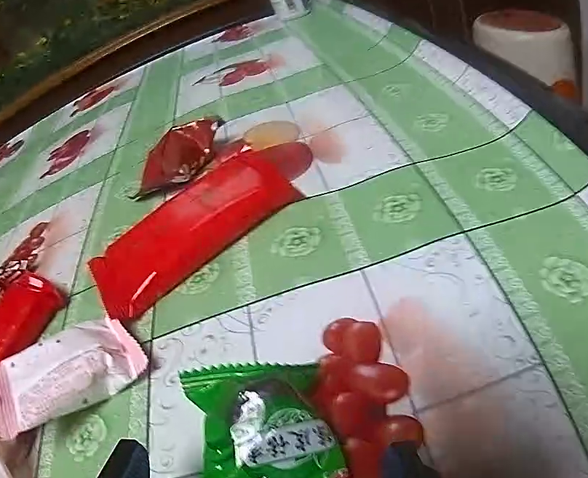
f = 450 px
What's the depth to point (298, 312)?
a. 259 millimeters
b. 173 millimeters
b

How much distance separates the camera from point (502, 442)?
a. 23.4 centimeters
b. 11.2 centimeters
b

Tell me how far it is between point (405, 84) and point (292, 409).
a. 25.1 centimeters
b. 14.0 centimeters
a

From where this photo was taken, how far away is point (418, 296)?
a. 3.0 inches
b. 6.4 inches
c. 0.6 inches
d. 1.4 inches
b

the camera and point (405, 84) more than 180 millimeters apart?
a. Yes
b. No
a

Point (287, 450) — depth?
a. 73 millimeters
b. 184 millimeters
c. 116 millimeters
c

